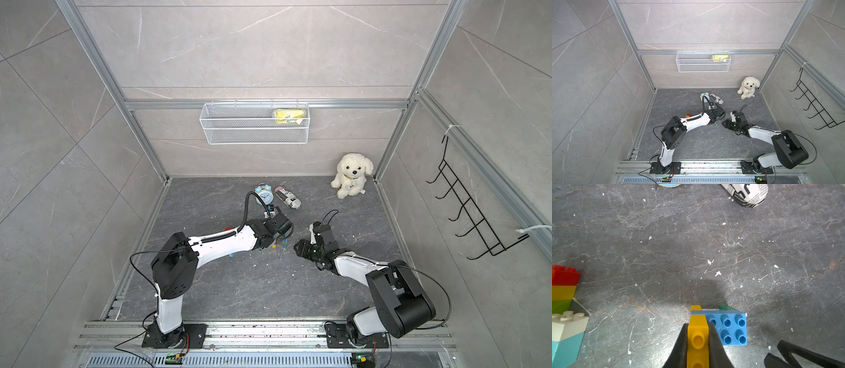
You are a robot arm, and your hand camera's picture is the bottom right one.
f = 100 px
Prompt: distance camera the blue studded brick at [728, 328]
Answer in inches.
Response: About 4 inches

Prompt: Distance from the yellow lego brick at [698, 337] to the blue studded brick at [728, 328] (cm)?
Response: About 6 centimetres

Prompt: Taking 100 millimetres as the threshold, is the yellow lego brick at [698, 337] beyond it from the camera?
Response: No

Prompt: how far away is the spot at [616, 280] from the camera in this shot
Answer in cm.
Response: About 16 centimetres

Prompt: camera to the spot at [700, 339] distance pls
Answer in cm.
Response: About 7 centimetres

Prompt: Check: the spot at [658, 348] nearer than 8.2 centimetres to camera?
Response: No

